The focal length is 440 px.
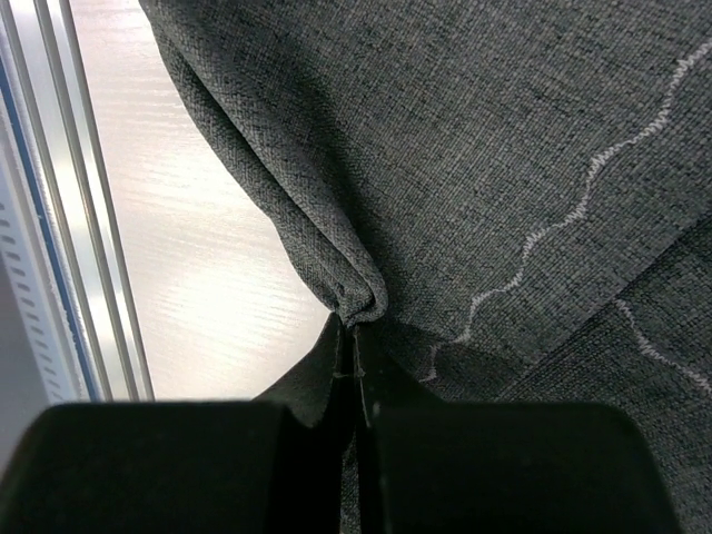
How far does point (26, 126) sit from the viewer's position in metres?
0.22

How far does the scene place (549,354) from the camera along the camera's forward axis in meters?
0.12

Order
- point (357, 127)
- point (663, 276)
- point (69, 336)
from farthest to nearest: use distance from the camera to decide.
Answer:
point (69, 336) → point (357, 127) → point (663, 276)

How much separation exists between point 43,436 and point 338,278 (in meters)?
0.10

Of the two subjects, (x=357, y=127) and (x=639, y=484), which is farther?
(x=357, y=127)

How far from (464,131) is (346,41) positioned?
0.04 m

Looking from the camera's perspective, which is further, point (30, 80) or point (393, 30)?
point (30, 80)

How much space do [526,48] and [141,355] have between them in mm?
236

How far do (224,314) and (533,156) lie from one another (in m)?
0.14

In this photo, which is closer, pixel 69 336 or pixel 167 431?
pixel 167 431

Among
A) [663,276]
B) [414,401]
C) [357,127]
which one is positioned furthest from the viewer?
[357,127]

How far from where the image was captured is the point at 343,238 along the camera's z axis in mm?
130

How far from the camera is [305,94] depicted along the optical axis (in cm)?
12.9

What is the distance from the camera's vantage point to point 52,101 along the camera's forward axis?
0.21m

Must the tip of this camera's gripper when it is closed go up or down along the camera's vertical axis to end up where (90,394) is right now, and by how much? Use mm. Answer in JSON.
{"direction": "down", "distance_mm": 64}

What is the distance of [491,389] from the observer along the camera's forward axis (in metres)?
0.13

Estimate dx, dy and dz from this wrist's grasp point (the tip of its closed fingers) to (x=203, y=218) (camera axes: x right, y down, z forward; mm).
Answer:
(-61, -41, 32)

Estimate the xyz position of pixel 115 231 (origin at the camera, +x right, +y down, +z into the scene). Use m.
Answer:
(-0.120, -0.018, 0.216)

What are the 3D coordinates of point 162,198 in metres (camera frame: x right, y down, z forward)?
(-0.084, -0.030, 0.190)

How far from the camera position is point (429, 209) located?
125 millimetres

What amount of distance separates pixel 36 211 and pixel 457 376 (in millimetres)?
251

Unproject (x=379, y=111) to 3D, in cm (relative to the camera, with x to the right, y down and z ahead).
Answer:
(0.7, -4.4, 12.2)

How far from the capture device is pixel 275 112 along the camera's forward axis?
130mm

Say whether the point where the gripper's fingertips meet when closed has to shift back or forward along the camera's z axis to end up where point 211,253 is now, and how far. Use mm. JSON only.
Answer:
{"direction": "forward", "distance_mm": 37}

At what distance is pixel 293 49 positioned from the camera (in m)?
0.13

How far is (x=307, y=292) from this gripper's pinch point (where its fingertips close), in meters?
0.03

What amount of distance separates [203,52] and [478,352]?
0.12m
